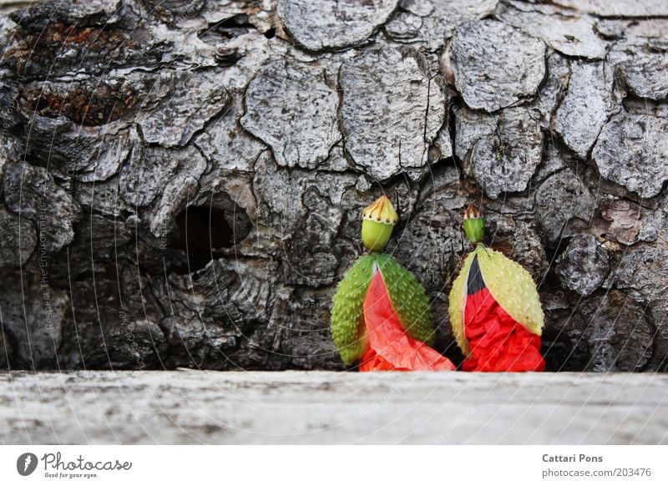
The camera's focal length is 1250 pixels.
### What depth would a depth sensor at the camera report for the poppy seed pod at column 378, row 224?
0.371 meters

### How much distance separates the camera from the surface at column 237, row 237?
0.401 meters

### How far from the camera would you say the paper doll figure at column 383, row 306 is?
0.369 meters

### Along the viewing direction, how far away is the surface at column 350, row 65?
0.393 meters

